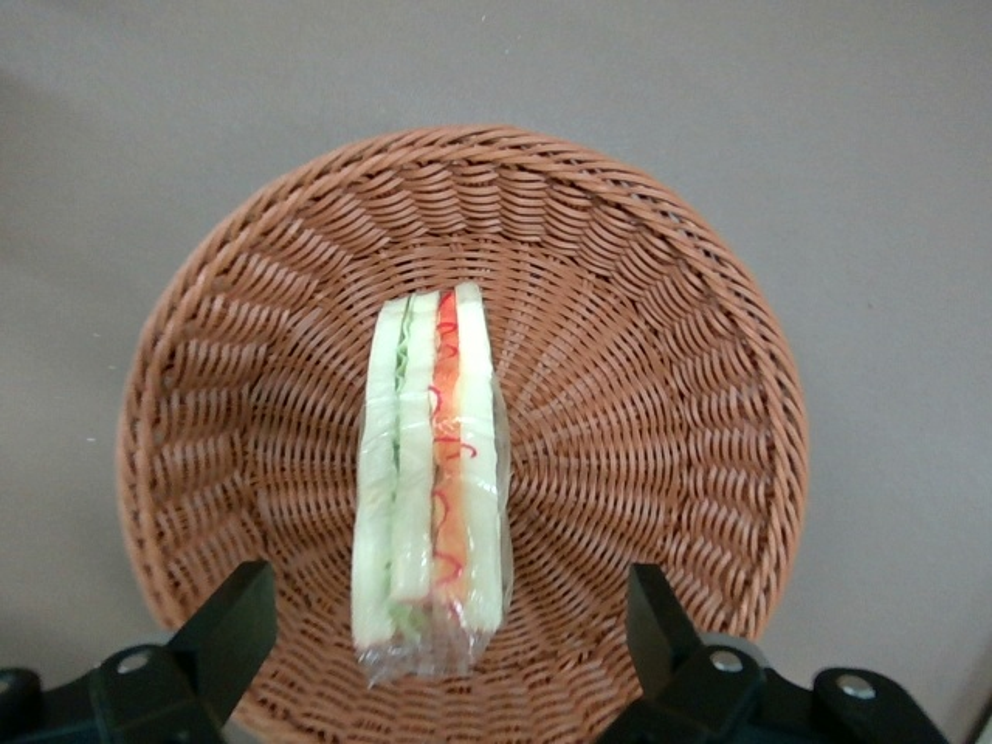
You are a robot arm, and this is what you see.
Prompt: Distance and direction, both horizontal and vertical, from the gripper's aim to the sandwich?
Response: left: 11 millimeters and up: 8 millimeters

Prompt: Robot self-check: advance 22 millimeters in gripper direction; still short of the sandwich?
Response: yes

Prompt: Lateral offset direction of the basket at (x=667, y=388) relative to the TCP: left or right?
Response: right

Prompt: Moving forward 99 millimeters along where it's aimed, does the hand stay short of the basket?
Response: yes

